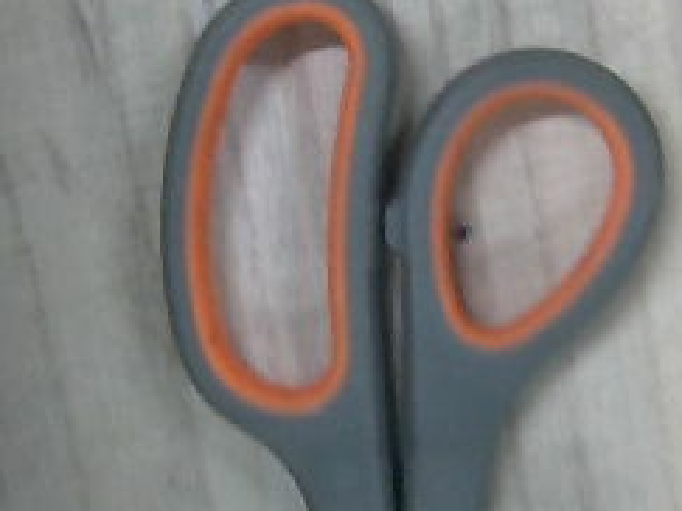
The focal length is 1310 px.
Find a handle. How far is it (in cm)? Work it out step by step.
Location: (324, 422)
Opposite edges: (166, 296), (380, 296)
Apparent span = 380 − 166 = 214 px
Real span ≈ 3.4 cm
Distance from the camera = focal length × real span / apparent span = 1310 × 3.4 / 214 = 20.8 cm
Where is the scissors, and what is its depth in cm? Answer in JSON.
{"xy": [391, 430], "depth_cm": 21.1}
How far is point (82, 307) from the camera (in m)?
0.214
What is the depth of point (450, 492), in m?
0.212
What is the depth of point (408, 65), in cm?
21.1
